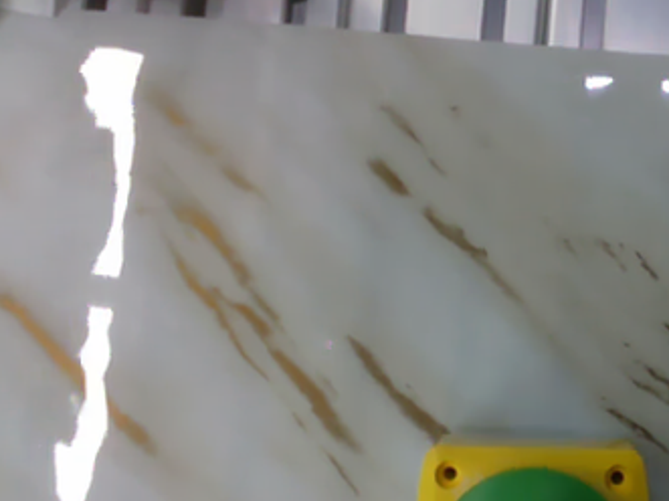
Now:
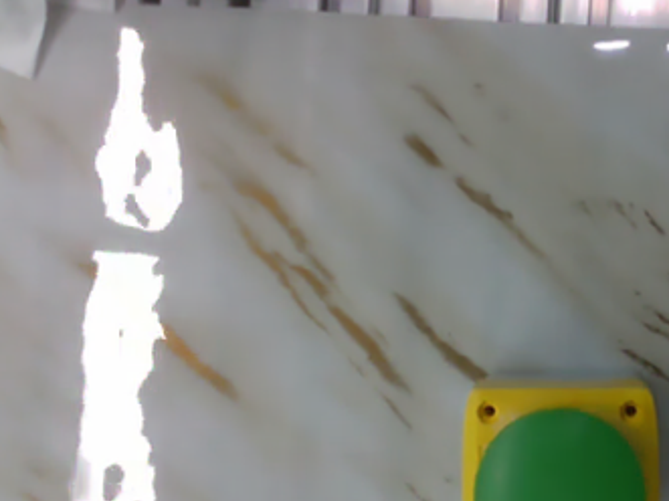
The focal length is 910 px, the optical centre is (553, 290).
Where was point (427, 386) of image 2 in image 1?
[382, 446]
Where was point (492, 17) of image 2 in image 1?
[474, 36]
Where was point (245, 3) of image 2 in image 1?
[200, 12]
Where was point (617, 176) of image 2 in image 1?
[606, 214]
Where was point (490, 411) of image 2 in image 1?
[450, 473]
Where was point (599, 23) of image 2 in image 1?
[591, 47]
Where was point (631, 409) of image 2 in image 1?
[618, 475]
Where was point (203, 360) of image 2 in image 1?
[122, 410]
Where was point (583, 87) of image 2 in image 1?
[570, 115]
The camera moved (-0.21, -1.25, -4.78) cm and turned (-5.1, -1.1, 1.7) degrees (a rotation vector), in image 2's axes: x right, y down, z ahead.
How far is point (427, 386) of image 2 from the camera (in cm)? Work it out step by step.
Match in image 1: (382, 446)
Lens distortion: small
With the camera's turn undone = (382, 446) rotated by (5.1, 1.1, -1.7) degrees = (405, 368)
Parallax in x = 405 − 427 = -22 px
Pixels from centre = 405 − 553 = -148 px
Depth = (focal length × move right − pixels from centre × move ahead) / parallax = (910 × (-0.21) − (-148) × (-4.78)) / (-22) = (-191.1 − 707.44) / (-22) = -898.54 / (-22) = 40.8 cm
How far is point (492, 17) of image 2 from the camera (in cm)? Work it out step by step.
Match in image 1: (474, 36)
Lens distortion: small
With the camera's turn undone = (474, 36) rotated by (5.1, 1.1, -1.7) degrees = (481, -51)
Parallax in y = -51 − 17 = -68 px
Pixels from centre = -51 − 290 = -341 px
Depth = (focal length × move down − pixels from centre × move ahead) / parallax = (910 × (-1.25) − (-341) × (-4.78)) / (-68) = (-1137.5 − 1629.98) / (-68) = -2767.48 / (-68) = 40.7 cm
